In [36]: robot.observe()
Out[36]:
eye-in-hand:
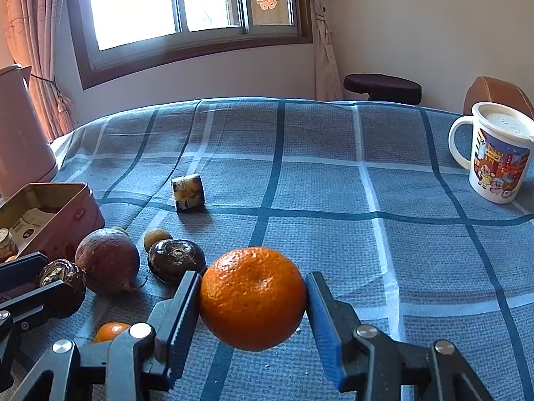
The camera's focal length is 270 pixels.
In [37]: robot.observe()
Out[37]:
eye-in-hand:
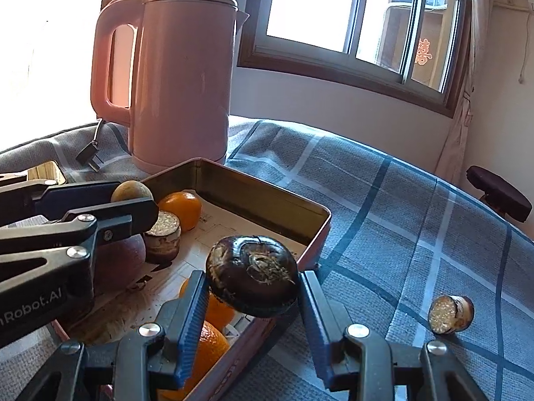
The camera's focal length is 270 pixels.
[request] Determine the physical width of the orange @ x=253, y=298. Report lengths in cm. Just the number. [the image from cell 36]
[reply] 4.3
